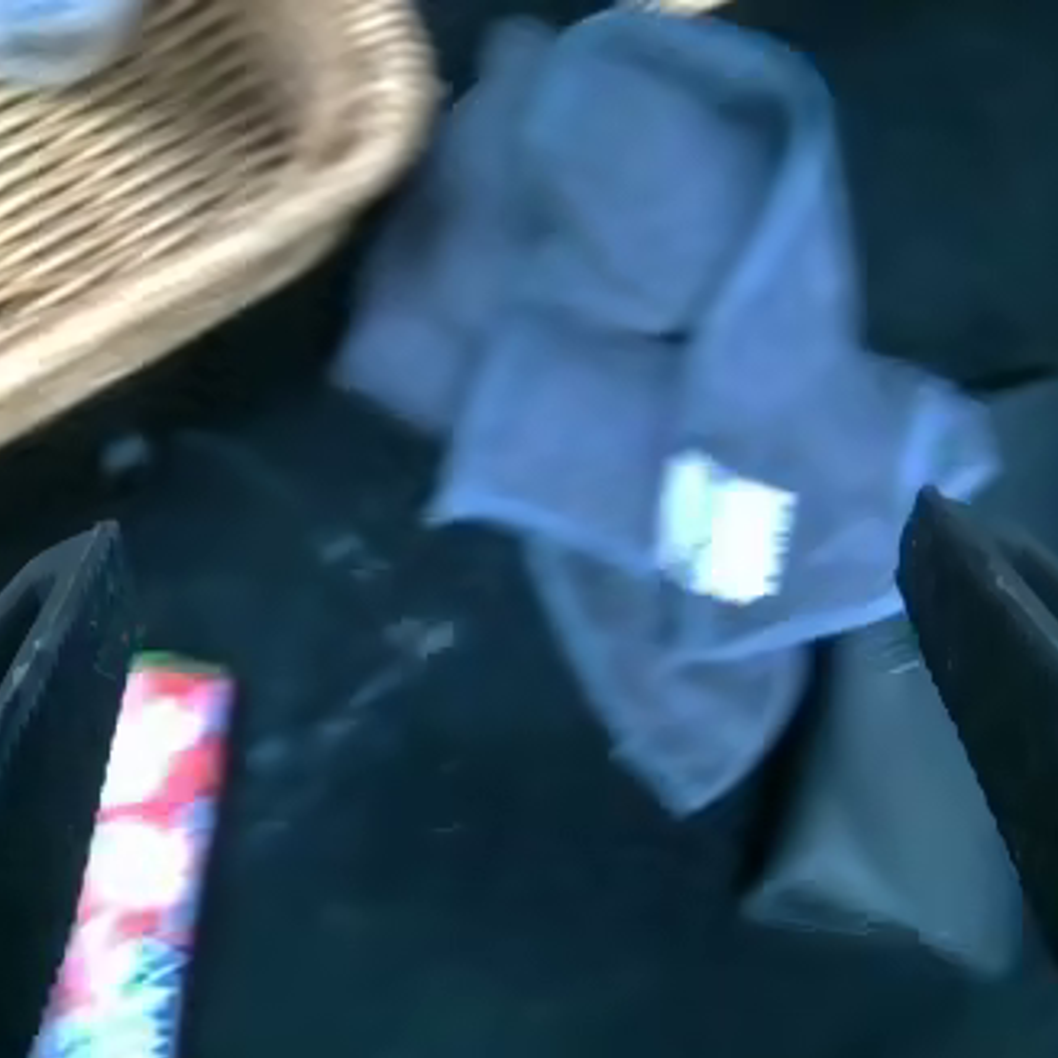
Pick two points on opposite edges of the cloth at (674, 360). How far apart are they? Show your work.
Physical size: about 16.5 cm
Opposite edges: (465, 97), (878, 616)
Apparent size = sqrt((878 - 465)^2 + (616 - 97)^2) = 663 px
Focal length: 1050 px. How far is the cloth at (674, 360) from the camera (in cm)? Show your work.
Depth = focal length * physical size / apparent size = 1050 * 16.5 / 663 = 26.1 cm
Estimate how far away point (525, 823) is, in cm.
28.4
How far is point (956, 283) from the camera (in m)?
0.32
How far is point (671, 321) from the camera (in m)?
0.24
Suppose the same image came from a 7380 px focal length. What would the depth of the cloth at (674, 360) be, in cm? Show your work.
Depth = focal length * physical size / apparent size = 7380 * 16.5 / 663 = 183.7 cm
